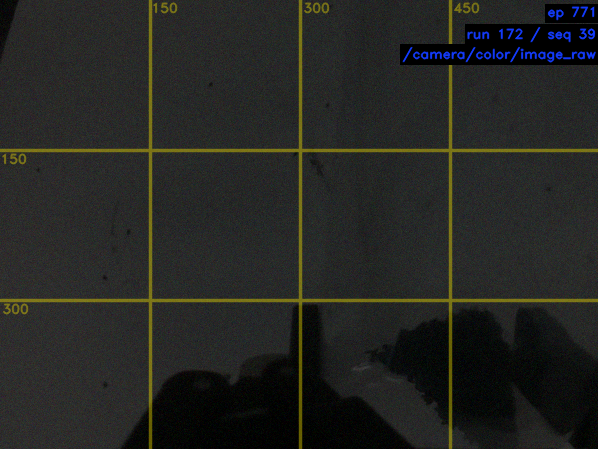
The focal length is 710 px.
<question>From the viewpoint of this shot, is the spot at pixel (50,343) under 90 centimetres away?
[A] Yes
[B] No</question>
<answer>A</answer>
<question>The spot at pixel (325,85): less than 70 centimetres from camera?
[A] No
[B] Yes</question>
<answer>B</answer>
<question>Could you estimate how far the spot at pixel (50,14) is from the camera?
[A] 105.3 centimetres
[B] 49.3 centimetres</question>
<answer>B</answer>
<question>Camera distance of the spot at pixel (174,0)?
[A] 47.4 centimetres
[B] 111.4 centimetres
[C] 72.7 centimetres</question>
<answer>A</answer>
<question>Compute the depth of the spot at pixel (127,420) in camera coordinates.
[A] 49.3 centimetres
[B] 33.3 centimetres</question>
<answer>B</answer>
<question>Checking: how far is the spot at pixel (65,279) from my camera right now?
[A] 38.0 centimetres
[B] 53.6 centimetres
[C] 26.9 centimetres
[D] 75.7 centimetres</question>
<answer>A</answer>
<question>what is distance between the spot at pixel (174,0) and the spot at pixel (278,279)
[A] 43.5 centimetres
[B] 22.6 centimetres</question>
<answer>B</answer>
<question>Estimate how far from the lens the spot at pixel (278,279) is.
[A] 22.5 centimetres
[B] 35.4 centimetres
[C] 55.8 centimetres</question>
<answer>B</answer>
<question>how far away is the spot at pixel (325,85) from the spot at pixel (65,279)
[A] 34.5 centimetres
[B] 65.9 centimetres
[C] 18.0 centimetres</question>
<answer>C</answer>
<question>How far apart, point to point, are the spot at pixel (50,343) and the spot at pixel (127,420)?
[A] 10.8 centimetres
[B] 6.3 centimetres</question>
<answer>B</answer>
